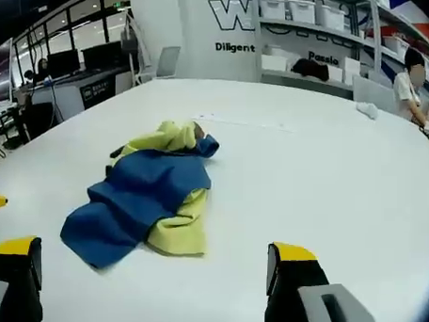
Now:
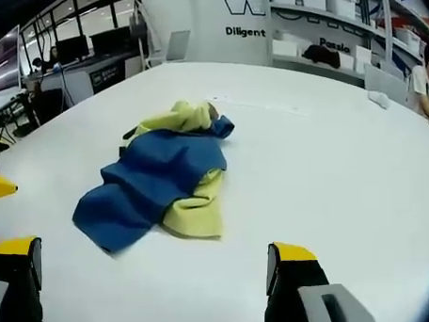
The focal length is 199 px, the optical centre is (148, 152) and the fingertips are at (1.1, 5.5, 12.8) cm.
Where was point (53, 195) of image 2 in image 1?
[41, 210]
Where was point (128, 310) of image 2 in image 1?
out of view
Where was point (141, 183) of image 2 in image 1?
[127, 203]
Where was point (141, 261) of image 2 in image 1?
[127, 277]
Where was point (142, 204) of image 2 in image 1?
[127, 223]
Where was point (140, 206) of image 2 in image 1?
[126, 225]
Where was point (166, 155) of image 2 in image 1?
[151, 176]
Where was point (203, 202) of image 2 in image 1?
[187, 221]
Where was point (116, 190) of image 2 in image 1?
[102, 209]
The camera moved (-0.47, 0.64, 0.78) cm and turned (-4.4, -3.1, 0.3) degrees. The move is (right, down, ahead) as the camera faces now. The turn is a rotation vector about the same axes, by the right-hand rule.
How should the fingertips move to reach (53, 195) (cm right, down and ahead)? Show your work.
Match in image 1: (41, 210)
Lens distortion: too large to triangulate
Depth by eye ≈ 29.3 cm
Right of the camera ≈ -15.6 cm
Down from the camera ≈ 7.0 cm
From the fingertips = (right, down, depth) − fingertips = (-15.6, 7.0, 29.3) − (1.1, 5.5, 12.8) = (-16.7, 1.5, 16.5) cm
Would the fingertips close on that exact spot? no
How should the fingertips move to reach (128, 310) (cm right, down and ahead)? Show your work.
Match in image 1: out of view, so can't triangulate
Depth by eye ≈ 13.8 cm
Right of the camera ≈ -1.8 cm
Down from the camera ≈ 14.3 cm
From the fingertips = (right, down, depth) − fingertips = (-1.8, 14.3, 13.8) − (1.1, 5.5, 12.8) = (-2.9, 8.8, 1.0) cm
Would the fingertips close on that exact spot? no
